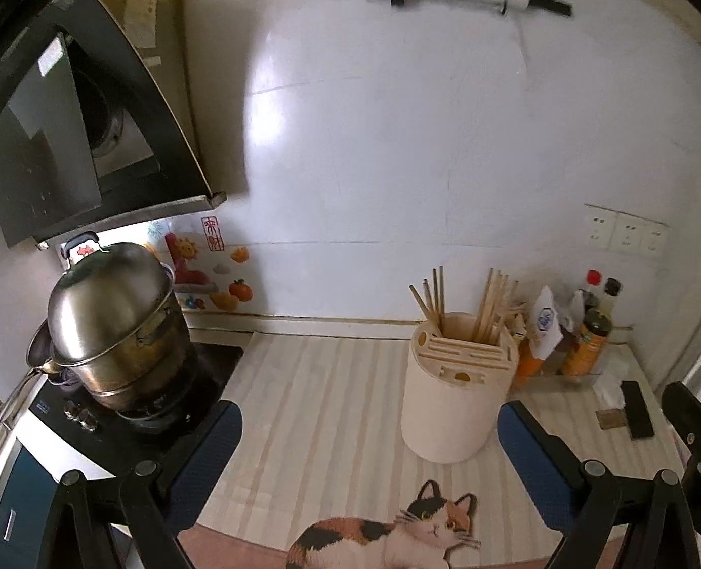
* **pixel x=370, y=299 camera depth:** 64.7 cm
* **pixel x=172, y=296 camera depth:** 50.8 cm
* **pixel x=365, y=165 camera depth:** 49.5 cm
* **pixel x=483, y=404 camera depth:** 33.7 cm
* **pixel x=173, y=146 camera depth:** 39.6 cm
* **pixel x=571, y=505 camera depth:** 4.9 cm
